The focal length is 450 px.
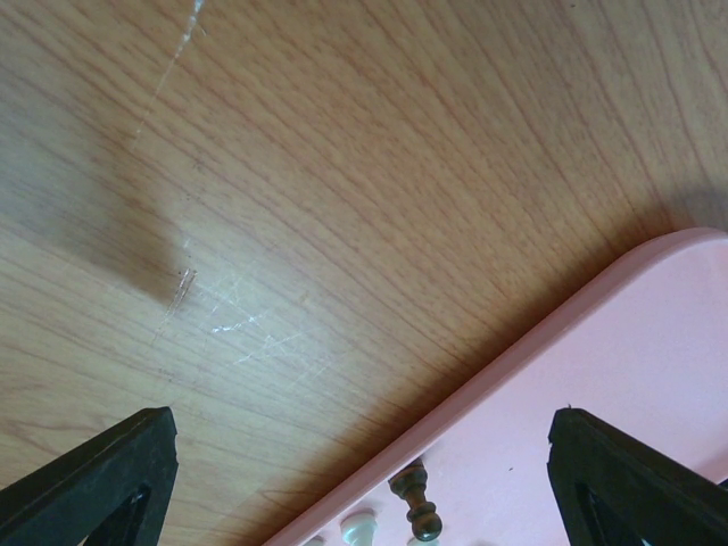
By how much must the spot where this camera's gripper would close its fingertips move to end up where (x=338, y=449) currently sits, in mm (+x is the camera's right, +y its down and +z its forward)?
(-9, 30, 68)

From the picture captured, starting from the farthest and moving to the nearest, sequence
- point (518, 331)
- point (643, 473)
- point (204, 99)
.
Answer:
point (518, 331)
point (204, 99)
point (643, 473)

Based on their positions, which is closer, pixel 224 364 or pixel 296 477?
pixel 224 364

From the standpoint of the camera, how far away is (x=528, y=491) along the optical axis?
0.733 feet

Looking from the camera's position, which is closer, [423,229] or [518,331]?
[423,229]

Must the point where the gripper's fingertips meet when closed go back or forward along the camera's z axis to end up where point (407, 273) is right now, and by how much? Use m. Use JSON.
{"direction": "forward", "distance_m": 0.031}

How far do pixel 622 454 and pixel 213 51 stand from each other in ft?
0.327

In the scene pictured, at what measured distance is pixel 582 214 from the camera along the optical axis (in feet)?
0.432

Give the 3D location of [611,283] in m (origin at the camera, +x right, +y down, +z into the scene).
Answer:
(0.077, 0.003, 0.135)

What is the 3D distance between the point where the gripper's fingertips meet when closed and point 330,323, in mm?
40

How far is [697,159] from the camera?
132 millimetres

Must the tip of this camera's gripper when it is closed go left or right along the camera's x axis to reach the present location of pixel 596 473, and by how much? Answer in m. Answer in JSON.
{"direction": "right", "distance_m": 0.041}

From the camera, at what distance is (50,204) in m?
0.090

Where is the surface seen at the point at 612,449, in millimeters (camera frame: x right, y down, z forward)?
(42, 29, 72)

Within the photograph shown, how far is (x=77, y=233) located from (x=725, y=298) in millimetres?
217

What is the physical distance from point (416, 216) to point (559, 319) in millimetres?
62

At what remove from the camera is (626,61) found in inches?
4.24

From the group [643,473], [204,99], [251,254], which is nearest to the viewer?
[643,473]

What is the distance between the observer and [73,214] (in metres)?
0.092

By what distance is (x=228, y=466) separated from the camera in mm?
152

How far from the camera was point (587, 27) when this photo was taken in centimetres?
10.0

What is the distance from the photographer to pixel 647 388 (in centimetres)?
19.8

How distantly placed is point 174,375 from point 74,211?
53 mm

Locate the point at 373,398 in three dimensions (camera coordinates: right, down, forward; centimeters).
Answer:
(0.5, 4.2, 15.3)

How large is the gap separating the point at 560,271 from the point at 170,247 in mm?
116

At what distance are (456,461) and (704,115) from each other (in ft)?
0.489
